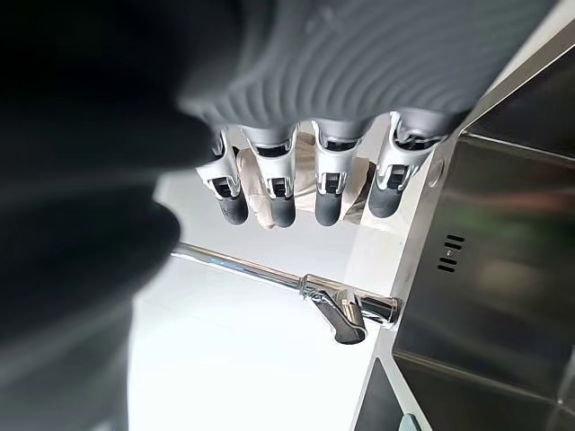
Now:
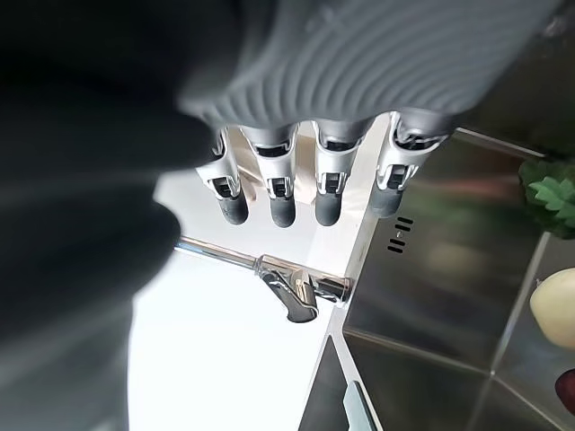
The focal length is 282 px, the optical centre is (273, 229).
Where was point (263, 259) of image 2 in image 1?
[308, 278]
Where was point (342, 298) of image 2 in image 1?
[390, 319]
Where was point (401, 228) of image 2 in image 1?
[451, 246]
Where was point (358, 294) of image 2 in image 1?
[407, 315]
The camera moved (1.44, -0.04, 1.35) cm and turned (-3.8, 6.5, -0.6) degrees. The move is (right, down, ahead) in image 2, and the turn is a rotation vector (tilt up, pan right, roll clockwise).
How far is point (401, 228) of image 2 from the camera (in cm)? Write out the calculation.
Same point in image 1: (451, 246)
Lens distortion: small
With the camera's turn undone = (451, 246) rotated by (3.8, -6.5, 0.6) degrees = (409, 228)
Shift in x = 409 - 401 = 8 px, too small to triangulate
Depth ~ 39.8 cm
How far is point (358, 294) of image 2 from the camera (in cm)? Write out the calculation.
Same point in image 1: (407, 315)
Lens distortion: small
With the camera's turn undone = (407, 315) rotated by (3.8, -6.5, 0.6) degrees = (367, 293)
Shift in x = 367 - 358 = 9 px, too small to triangulate
Depth ~ 40.3 cm
